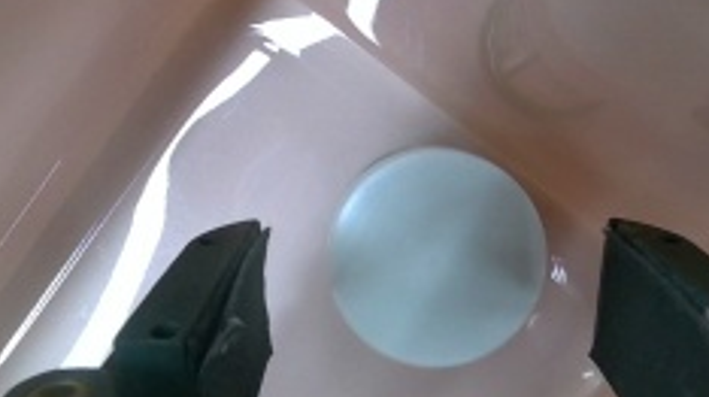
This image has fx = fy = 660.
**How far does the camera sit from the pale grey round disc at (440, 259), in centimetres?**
16.6 centimetres

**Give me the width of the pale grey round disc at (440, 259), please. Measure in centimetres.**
5.4 centimetres

